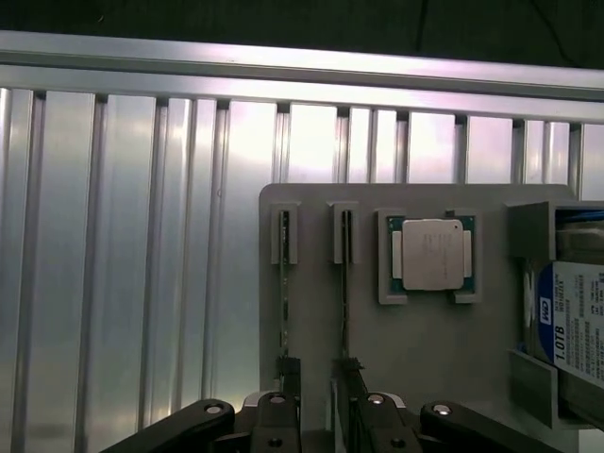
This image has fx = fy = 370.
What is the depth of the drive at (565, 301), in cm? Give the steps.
Physical size ≈ 9.9 cm
Edge pixels: (565, 221), (565, 404)
Size in the image = 404 - 221 = 183 px
Distance from the camera = focal length × physical size / size in the image = 370 × 9.9 / 183 = 20.0 cm
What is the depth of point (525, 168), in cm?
25.0
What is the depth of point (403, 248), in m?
0.224
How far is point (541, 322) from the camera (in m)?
0.217
